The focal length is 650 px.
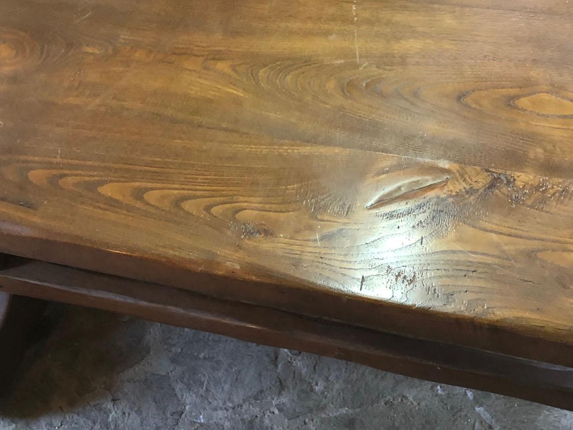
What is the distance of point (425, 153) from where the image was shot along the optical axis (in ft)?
2.16

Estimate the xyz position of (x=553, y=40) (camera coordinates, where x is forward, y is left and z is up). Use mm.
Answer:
(754, -310, 203)

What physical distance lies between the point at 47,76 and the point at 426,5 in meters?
0.48

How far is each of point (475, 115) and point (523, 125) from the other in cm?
5

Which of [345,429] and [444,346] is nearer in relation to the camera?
[444,346]

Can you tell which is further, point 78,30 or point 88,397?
point 88,397

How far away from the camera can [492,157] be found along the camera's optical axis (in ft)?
2.13

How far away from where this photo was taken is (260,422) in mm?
1080

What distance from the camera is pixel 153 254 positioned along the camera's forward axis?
600 millimetres

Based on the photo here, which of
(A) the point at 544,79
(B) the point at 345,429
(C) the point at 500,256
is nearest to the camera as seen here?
(C) the point at 500,256

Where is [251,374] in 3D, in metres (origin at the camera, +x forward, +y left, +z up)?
(1.13, 0.06, -0.27)

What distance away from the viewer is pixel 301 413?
42.7 inches

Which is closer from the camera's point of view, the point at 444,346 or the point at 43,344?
the point at 444,346

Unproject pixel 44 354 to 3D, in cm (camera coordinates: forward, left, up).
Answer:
(117, 43, -25)

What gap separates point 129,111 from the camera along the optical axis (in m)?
0.72

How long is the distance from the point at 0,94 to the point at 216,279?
0.37 meters

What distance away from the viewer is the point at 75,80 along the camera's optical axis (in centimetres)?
75

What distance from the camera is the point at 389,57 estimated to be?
75cm

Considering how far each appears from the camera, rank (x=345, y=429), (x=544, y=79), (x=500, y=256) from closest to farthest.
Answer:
(x=500, y=256) → (x=544, y=79) → (x=345, y=429)

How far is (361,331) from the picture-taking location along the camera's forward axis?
0.78m

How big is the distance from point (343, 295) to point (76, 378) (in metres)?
0.74

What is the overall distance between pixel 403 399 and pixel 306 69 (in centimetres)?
61

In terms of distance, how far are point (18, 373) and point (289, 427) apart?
0.48 metres
